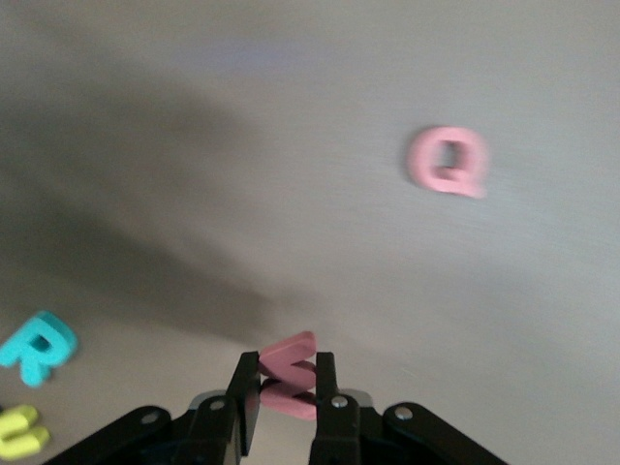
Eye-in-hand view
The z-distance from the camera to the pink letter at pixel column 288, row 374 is 15.0 centimeters.
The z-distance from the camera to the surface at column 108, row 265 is 18.6 centimeters.
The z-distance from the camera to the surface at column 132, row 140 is 17.4 centimeters.
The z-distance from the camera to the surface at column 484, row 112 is 18.3 centimeters.
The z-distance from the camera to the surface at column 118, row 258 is 18.6 centimeters.
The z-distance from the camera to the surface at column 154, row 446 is 10.3 centimeters.
